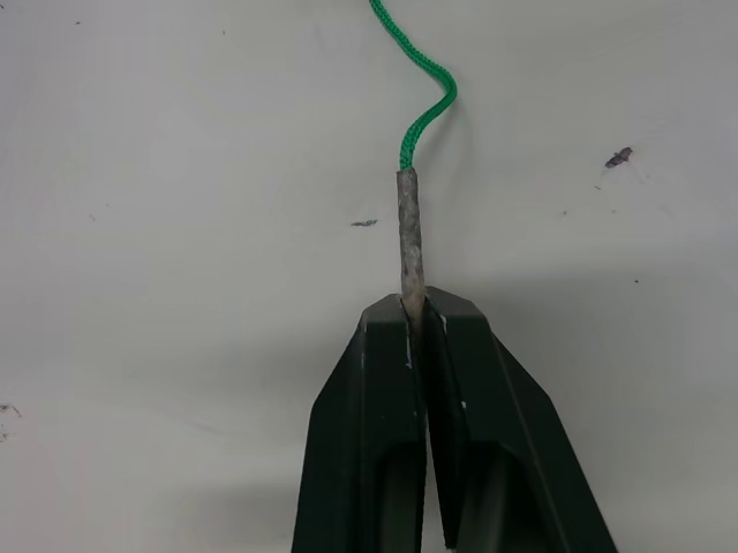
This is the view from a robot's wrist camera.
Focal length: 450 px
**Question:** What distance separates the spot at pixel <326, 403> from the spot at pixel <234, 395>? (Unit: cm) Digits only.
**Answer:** 4.0

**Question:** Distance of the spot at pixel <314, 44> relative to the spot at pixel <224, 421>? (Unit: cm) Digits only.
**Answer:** 9.6

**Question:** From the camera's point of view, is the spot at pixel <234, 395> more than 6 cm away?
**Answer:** yes

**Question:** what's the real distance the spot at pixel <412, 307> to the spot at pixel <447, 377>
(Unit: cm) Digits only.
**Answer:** 2.7

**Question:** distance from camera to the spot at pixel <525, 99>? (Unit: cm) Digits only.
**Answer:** 10.9

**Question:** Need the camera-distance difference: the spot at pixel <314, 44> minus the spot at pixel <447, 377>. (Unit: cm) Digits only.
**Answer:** 4.9

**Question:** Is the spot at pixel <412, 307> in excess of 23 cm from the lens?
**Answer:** no

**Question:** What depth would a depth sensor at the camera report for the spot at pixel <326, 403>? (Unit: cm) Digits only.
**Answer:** 6.8

